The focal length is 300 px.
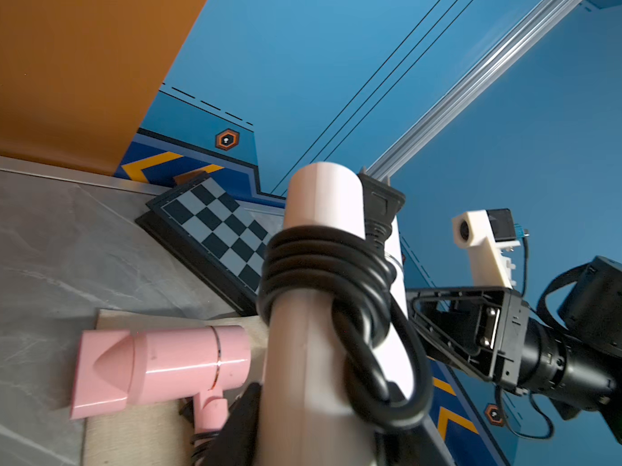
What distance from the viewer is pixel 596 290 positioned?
0.232 meters

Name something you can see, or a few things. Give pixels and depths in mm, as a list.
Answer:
- white hair dryer (313, 336): 82 mm

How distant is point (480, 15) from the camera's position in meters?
0.568

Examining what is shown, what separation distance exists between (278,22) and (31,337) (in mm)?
439

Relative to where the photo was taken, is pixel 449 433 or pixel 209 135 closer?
pixel 209 135

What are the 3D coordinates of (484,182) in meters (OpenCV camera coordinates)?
(0.422, -0.116, 0.710)

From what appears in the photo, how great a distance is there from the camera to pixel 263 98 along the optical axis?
0.503 m

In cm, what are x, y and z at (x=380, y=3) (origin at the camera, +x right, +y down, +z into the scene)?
(10.9, -33.5, 45.9)

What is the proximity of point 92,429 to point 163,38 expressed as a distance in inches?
15.49

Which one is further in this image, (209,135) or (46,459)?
(209,135)

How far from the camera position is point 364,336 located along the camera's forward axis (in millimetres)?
82

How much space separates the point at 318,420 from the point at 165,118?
0.482 metres

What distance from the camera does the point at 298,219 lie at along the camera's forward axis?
0.111 meters

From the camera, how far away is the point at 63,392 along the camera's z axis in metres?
0.286

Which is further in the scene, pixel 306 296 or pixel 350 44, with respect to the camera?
pixel 350 44

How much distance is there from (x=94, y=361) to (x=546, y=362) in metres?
0.390

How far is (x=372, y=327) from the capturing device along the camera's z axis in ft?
0.280

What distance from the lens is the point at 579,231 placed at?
599 mm
